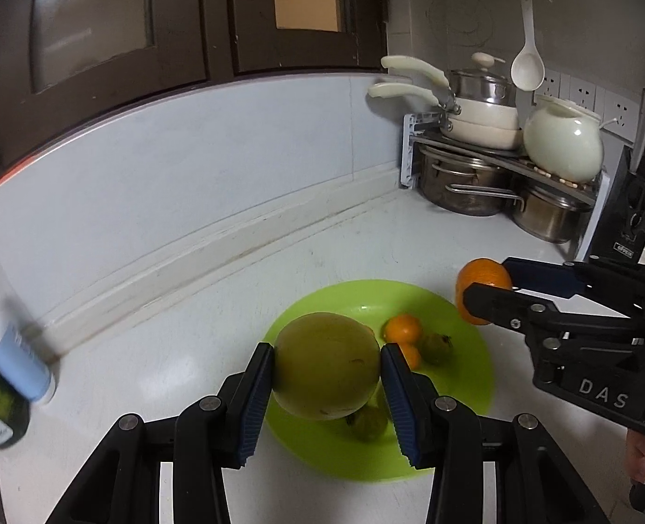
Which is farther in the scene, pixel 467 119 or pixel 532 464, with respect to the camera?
pixel 467 119

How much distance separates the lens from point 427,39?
44.3 centimetres

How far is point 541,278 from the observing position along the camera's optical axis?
5.30 inches

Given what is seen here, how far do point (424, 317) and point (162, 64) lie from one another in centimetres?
47.1

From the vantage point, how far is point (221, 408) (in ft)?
0.228

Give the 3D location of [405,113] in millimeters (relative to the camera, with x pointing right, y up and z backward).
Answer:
(173, 316, -532)

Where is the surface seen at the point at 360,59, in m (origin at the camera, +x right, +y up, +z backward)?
(0.075, 0.416, -0.478)

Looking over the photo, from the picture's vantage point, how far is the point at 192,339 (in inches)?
11.66

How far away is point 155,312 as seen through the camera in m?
0.334

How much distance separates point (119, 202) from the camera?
0.283 m

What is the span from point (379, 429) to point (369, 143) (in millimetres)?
482

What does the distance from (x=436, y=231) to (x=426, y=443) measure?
436 millimetres

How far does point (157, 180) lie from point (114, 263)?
0.403ft

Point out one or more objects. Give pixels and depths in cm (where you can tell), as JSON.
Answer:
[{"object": "large yellow-green fruit", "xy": [326, 365], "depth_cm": 9.6}, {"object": "bright green plate", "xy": [466, 372], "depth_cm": 22.5}, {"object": "white counter", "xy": [283, 510], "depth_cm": 15.2}, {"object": "white jar", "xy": [564, 141]}]

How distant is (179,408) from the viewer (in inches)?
8.87

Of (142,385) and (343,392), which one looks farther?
(142,385)

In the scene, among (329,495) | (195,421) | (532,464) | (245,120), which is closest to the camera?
(532,464)

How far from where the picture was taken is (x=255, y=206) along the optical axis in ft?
1.377
